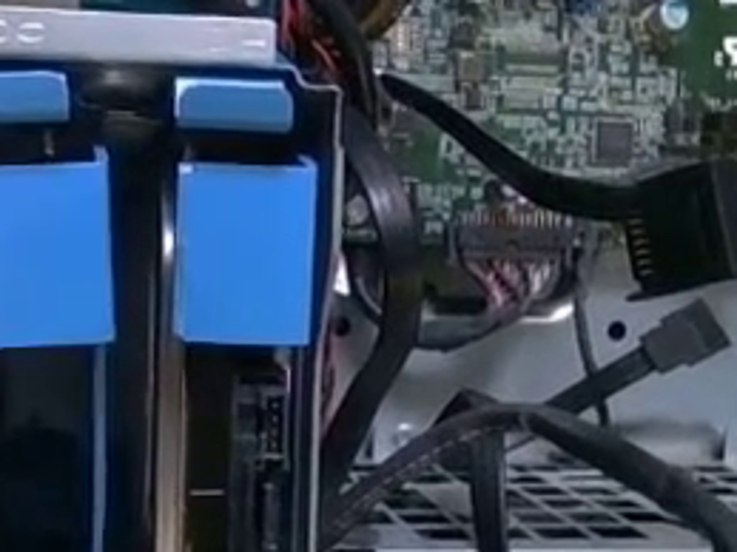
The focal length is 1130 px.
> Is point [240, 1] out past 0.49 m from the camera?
No.
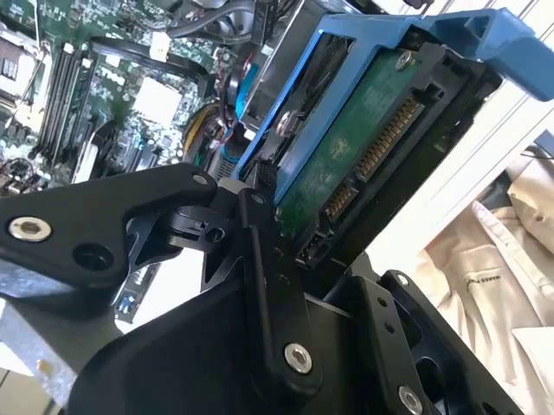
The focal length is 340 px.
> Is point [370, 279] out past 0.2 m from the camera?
No.
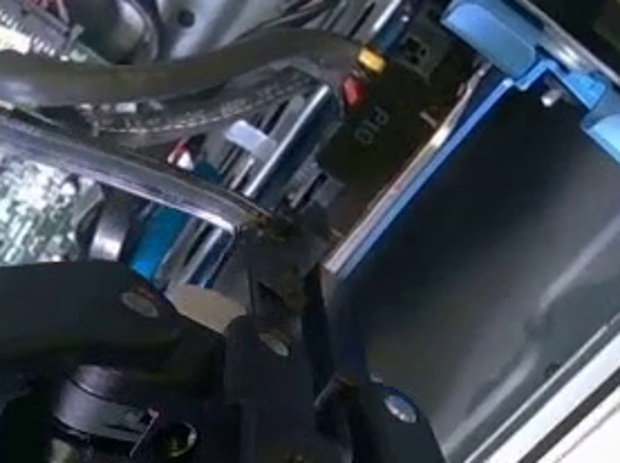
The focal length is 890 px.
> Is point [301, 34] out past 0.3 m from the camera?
No.
